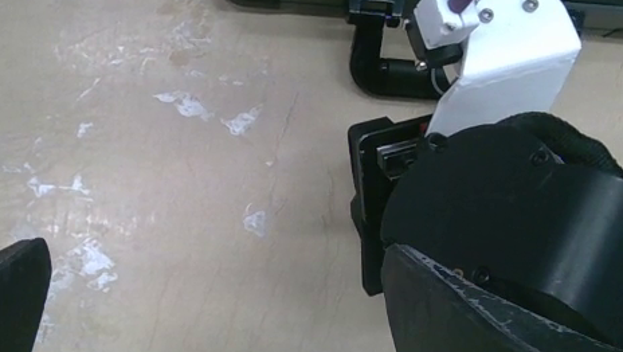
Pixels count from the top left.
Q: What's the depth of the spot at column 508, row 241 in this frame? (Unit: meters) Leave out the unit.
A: 0.156
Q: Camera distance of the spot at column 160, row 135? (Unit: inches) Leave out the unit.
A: 15.3
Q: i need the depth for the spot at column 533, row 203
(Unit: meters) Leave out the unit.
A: 0.156
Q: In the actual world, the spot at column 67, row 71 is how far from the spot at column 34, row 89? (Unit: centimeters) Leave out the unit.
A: 2.6
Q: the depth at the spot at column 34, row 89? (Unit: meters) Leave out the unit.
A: 0.376
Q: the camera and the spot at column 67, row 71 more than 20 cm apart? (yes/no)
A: Yes.
